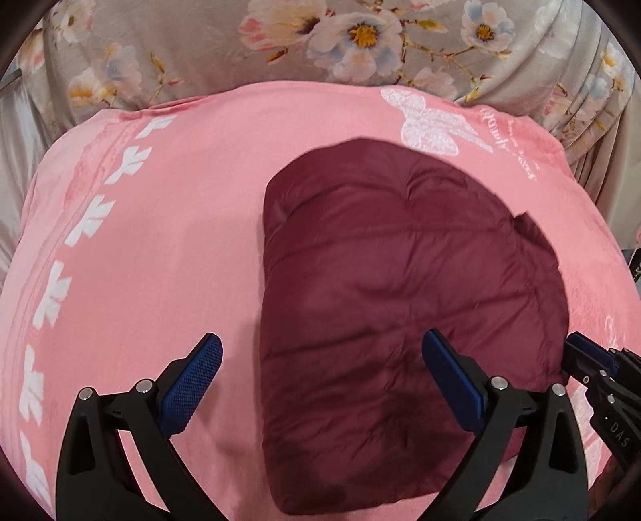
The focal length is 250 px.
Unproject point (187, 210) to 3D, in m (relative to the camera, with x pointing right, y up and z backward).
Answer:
(-0.170, 0.064, -0.279)

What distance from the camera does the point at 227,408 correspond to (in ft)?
0.499

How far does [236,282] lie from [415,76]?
617mm

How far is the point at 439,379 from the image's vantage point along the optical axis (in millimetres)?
87

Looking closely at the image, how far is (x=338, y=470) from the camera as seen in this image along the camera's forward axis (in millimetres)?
94

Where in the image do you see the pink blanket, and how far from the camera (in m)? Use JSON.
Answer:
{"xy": [168, 248], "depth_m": 0.242}

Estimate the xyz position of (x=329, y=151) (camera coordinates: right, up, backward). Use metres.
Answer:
(0.008, 0.097, -0.206)

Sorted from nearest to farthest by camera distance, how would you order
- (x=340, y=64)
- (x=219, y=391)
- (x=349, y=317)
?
(x=349, y=317) → (x=219, y=391) → (x=340, y=64)

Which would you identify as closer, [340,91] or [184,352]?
[184,352]

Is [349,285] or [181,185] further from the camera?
[181,185]

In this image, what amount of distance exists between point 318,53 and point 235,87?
0.214m

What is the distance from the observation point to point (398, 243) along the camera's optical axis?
15.1cm

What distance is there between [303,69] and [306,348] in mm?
583

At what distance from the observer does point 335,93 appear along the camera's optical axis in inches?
17.80

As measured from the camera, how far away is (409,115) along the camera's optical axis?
42.2 cm

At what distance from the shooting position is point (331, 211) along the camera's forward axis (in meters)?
0.169

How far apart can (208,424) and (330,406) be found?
0.342 feet

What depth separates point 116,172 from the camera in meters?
0.349
